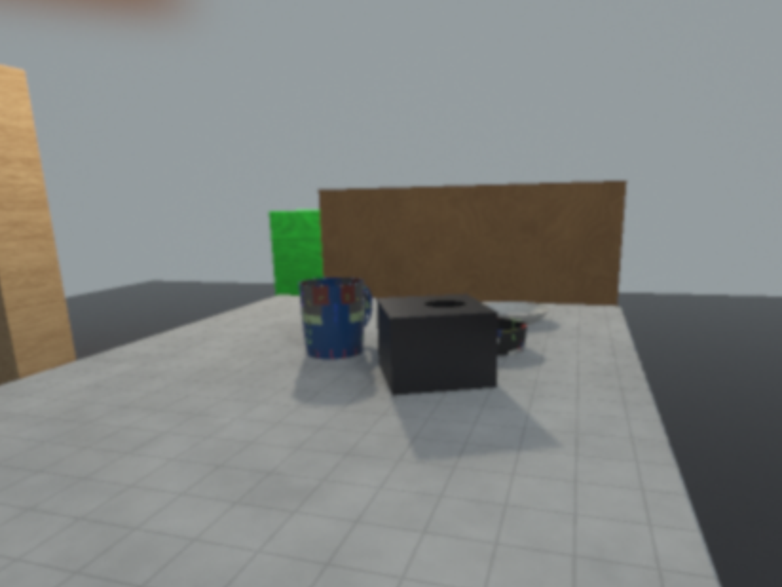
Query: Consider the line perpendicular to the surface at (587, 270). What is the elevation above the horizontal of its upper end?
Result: 0°
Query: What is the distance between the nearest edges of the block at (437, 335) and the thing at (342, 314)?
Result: 0.038 m
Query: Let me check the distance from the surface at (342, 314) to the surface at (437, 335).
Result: 0.147 m
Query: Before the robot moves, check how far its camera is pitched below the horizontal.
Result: 9°
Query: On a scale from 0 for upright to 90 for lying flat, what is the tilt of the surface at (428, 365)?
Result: 0°
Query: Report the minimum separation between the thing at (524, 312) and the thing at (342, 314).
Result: 0.164 m
